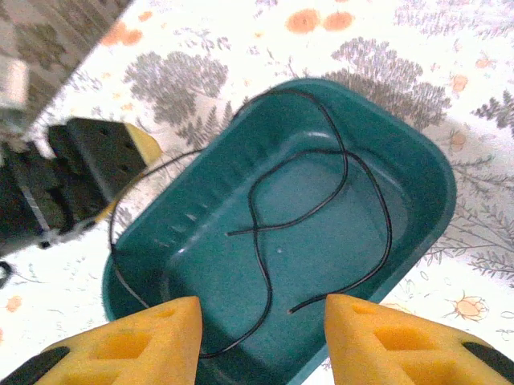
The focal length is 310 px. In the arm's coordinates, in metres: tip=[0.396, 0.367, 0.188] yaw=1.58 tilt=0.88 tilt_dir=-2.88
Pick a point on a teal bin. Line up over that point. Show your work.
Teal bin: pixel (401, 152)
Spot straight below the gripper: (323, 320)
Error right in the image ≈ 0.070 m
Error up in the image ≈ 0.107 m
Image right, in the arm's axes = (cos(yaw), sin(yaw)) = (cos(1.58), sin(1.58)) = (-0.009, 1.000)
Image up, in the arm's axes = (-sin(yaw), cos(yaw)) = (-1.000, -0.009)
Move = error right * image right + error up * image up = 0.070 * (-0.009, 1.000) + 0.107 * (-1.000, -0.009) = (-0.108, 0.069) m
Target = tip + move = (0.396, 0.367) + (-0.108, 0.069) = (0.288, 0.436) m
Distance to move = sqrt((-0.108)^2 + 0.069^2) = 0.128 m
Lined up to begin with (within 0.02 m)? 0.128 >= 0.02, so no
